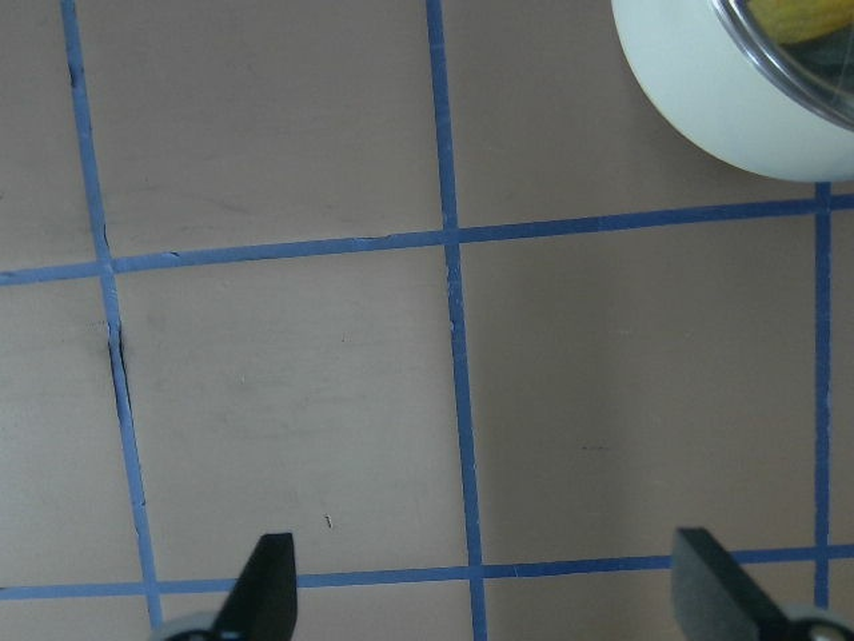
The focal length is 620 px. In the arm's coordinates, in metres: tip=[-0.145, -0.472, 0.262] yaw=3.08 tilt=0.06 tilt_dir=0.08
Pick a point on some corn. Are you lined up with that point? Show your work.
Corn: at (790, 20)
Spot straight below the gripper: (473, 362)
Gap right in the image ≈ 0.166 m
Gap up in the image ≈ 0.195 m
Image right, in the arm's axes = (cos(yaw), sin(yaw)) = (cos(3.08), sin(3.08)) = (-0.998, 0.062)
Image up, in the arm's axes = (-sin(yaw), cos(yaw)) = (-0.062, -0.998)
Move = gap right · image right + gap up · image up = 0.166 · (-0.998, 0.062) + 0.195 · (-0.062, -0.998) = (-0.178, -0.184) m
New position = tip + move = (-0.145, -0.472) + (-0.178, -0.184) = (-0.323, -0.656) m
Distance to move = √((-0.178)² + (-0.184)²) = 0.256 m
Lined up (within 0.02 m)? 0.256 ≥ 0.02, so no
